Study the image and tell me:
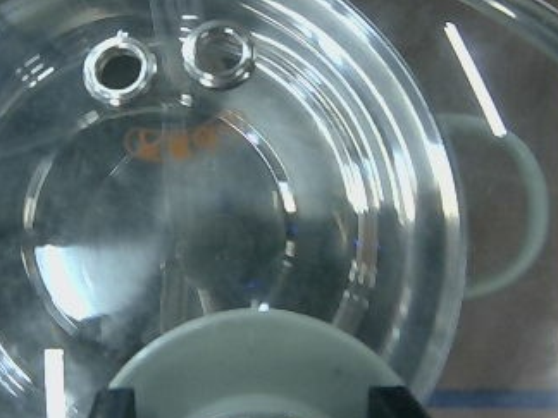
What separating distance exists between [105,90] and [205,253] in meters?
0.07

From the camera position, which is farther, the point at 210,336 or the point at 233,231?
the point at 233,231

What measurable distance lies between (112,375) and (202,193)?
0.232 feet

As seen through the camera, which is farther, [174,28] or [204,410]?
[174,28]

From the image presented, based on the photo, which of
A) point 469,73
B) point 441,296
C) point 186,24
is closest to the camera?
point 186,24

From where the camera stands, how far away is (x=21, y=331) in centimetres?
27.2

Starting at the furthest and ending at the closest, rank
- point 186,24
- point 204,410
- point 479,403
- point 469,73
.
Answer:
point 479,403 → point 469,73 → point 186,24 → point 204,410

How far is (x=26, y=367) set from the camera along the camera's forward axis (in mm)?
270

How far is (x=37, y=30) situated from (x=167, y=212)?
84 millimetres

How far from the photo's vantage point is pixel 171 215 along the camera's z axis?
0.940 ft

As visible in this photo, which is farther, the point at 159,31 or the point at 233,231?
the point at 233,231

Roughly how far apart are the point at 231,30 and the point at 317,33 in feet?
0.09

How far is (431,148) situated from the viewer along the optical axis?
0.873ft

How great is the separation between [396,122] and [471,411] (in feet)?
0.76

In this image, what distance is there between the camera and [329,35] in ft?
0.80

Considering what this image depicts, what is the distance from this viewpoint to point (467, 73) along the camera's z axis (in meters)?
0.27

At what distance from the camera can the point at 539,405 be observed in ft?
1.46

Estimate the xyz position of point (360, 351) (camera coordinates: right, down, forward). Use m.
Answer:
(0.018, 0.031, 0.182)

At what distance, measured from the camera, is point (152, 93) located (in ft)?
0.86

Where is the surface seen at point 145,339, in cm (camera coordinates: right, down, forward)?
(-4.8, 4.7, 28.9)

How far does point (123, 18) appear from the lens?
0.783 ft

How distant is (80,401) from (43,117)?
9.7 centimetres

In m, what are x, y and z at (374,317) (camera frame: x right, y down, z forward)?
(0.034, 0.039, 0.297)
